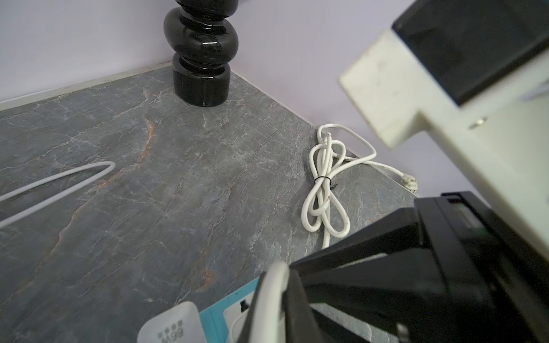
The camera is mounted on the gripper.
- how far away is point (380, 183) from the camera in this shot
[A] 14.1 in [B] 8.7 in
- A
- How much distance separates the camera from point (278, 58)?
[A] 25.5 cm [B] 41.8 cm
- B
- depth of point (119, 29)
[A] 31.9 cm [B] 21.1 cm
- A
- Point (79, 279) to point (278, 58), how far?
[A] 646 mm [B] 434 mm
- B
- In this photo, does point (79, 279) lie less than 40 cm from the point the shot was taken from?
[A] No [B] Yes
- B
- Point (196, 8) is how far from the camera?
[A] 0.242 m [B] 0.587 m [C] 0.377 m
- A
